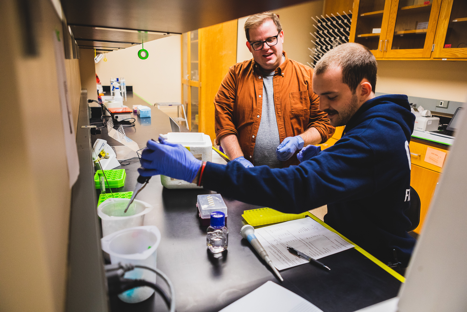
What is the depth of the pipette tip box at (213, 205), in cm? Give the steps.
Edges: (208, 194), (208, 225)
Physical size across the view: about 13.0 cm
Apparent size = 225 - 194 = 31 px
Focal length: about 270 px
Distance from the camera = focal length * physical size / apparent size = 270 * 13.0 / 31 = 113.2 cm
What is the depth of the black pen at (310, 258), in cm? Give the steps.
Edges: (287, 247), (330, 270)
Physical size across the view: about 16.4 cm
Apparent size = sqrt((330 - 287)^2 + (270 - 247)^2) = 49 px
Distance from the camera = focal length * physical size / apparent size = 270 * 16.4 / 49 = 90.4 cm
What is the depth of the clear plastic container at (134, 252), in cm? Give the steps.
Edges: (132, 227), (132, 303)
Physical size across the view: about 20.2 cm
Apparent size = 303 - 227 = 76 px
Distance from the camera = focal length * physical size / apparent size = 270 * 20.2 / 76 = 71.8 cm
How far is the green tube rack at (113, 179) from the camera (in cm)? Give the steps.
Edges: (94, 179), (125, 178)
Physical size across the view: about 15.5 cm
Apparent size = sqrt((125 - 94)^2 + (179 - 178)^2) = 31 px
Distance from the camera = focal length * physical size / apparent size = 270 * 15.5 / 31 = 135.0 cm
